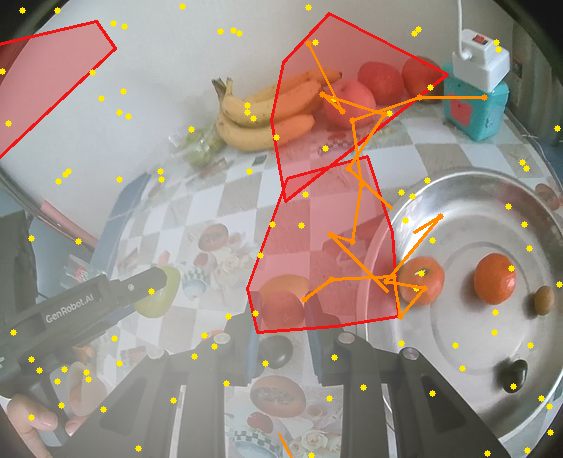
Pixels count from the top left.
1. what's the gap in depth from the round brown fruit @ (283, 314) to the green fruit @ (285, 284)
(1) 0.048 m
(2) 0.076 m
(1) 0.048 m
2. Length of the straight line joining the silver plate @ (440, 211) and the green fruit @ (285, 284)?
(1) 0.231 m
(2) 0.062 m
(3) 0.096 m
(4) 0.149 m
(4) 0.149 m
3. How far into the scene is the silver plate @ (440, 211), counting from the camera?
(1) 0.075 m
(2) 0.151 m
(2) 0.151 m
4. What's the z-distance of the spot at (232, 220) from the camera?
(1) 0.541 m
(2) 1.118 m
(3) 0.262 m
(3) 0.262 m
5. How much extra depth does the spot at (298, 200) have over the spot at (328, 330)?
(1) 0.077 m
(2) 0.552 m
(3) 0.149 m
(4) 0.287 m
(3) 0.149 m
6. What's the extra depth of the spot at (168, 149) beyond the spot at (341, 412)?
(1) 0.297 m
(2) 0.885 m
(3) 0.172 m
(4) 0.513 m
(1) 0.297 m
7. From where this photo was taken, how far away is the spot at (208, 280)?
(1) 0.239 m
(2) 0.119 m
(1) 0.239 m
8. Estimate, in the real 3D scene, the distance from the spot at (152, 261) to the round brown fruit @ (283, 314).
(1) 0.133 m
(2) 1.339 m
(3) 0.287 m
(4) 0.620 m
(3) 0.287 m
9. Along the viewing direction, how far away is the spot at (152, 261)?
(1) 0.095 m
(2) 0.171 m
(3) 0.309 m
(3) 0.309 m
